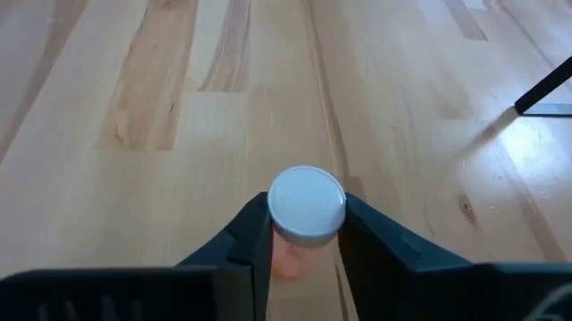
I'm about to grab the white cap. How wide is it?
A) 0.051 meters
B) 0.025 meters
B)
